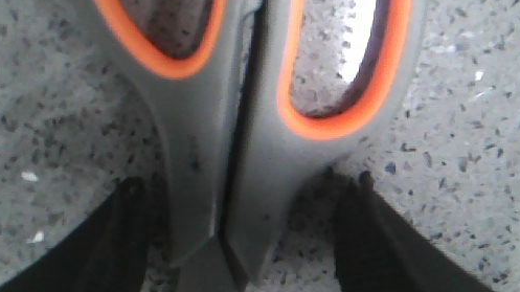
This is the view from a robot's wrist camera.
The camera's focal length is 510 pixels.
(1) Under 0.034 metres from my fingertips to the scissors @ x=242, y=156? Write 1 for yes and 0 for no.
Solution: 1
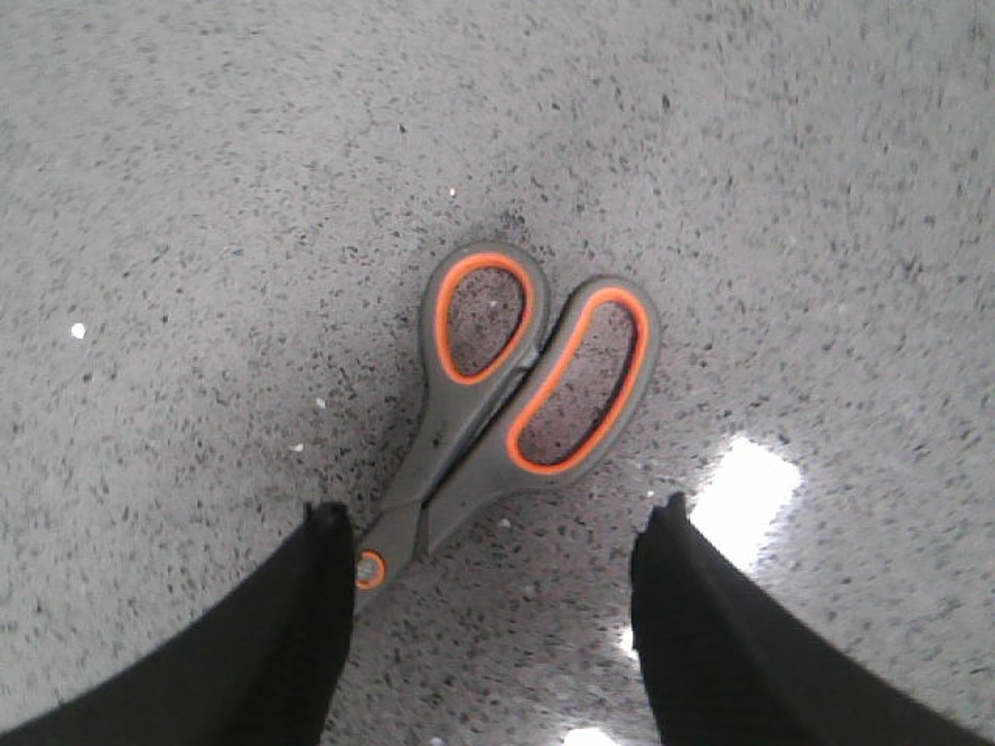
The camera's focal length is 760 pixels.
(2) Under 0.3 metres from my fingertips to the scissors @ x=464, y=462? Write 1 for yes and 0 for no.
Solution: 1
